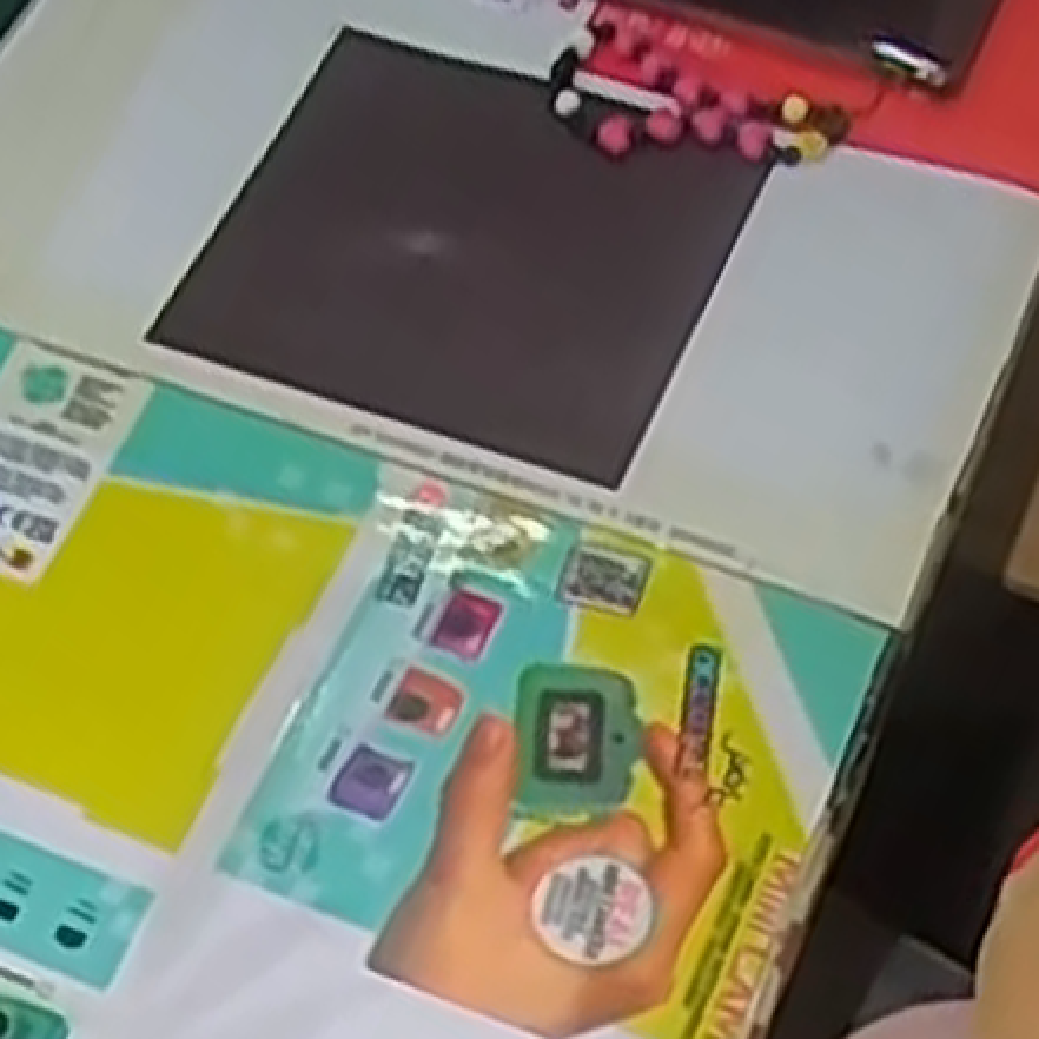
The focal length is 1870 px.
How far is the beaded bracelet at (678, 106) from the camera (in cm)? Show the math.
Edges: (564, 48), (818, 160)
Real size: about 8.4 cm
Size in the image = sqrt((818 - 564)^2 + (160 - 48)^2) = 278 px
Distance from the camera = focal length * real size / size in the image = 1870 * 8.4 / 278 = 56.5 cm
